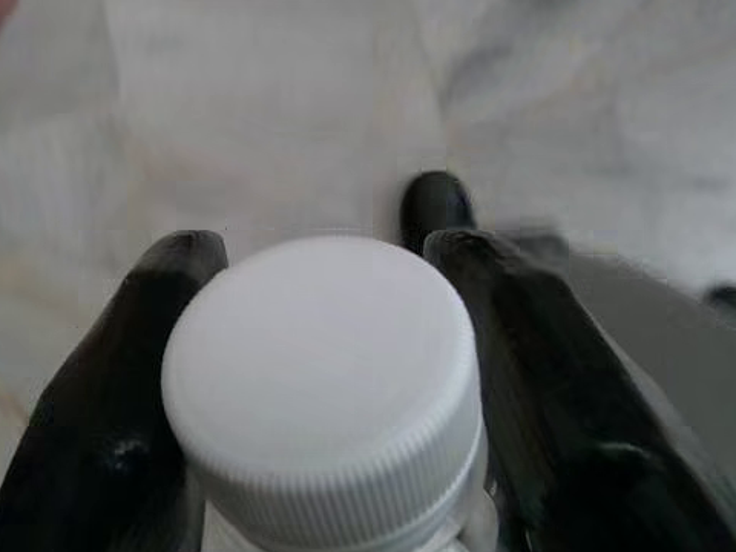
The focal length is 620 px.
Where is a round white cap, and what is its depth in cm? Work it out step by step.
Location: (319, 377)
Opposite edges: (164, 404), (480, 404)
Size in the image = 480 - 164 = 316 px
True size ≈ 3.1 cm
Depth = focal length · true size / size in the image = 620 · 3.1 / 316 = 6.1 cm
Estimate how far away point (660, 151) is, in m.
0.603
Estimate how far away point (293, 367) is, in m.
0.061
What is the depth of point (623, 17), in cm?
61.1
